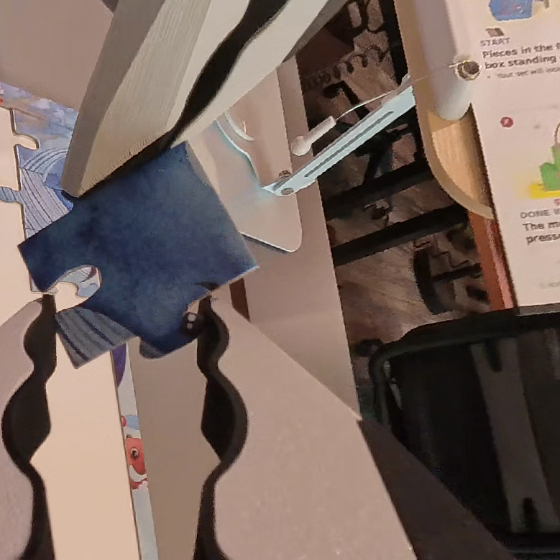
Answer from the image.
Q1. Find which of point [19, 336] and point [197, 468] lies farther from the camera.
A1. point [197, 468]

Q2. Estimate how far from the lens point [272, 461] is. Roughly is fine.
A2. 9 cm

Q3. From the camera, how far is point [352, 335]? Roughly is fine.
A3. 252 cm

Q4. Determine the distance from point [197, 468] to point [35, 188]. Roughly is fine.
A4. 19 cm

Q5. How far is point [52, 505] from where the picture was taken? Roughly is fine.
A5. 25 cm

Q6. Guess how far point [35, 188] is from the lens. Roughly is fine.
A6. 30 cm

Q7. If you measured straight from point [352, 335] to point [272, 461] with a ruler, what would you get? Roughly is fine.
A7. 246 cm

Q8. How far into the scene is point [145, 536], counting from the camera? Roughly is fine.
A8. 29 cm

